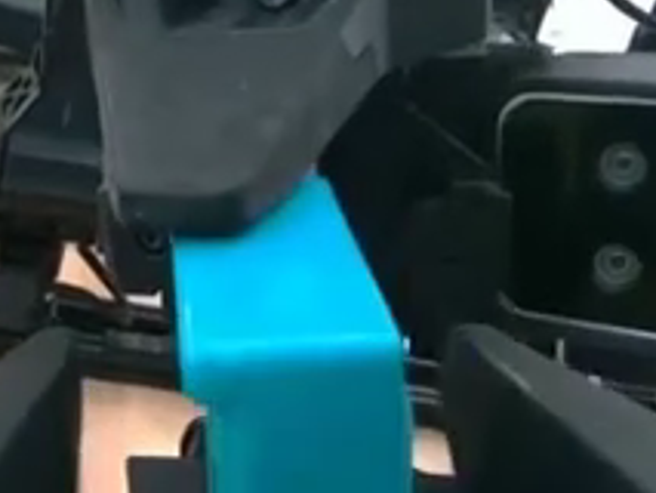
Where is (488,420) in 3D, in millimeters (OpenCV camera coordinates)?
(14, 16, 98)

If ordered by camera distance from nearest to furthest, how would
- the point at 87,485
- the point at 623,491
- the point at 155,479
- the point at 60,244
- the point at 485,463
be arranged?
the point at 623,491, the point at 485,463, the point at 155,479, the point at 87,485, the point at 60,244

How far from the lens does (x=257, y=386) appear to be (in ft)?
0.266

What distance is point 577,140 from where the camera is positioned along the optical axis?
181mm

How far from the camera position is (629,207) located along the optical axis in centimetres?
18.4

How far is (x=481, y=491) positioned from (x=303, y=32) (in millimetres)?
54

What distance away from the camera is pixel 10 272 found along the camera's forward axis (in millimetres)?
602

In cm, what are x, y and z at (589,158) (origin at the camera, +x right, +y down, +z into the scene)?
(4.5, -1.6, 18.2)

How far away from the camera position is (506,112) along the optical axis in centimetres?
18.1

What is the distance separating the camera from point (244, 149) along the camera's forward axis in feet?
0.321

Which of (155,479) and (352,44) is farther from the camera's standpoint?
(155,479)

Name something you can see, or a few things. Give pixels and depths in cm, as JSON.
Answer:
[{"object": "teal block", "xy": [284, 435], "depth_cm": 8.3}]

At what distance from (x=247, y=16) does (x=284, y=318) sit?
0.063 m

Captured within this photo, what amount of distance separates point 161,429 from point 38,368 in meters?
0.526

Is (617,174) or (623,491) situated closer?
(623,491)

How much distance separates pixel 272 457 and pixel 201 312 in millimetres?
13

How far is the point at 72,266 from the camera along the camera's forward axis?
0.702m

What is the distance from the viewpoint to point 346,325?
3.26 inches
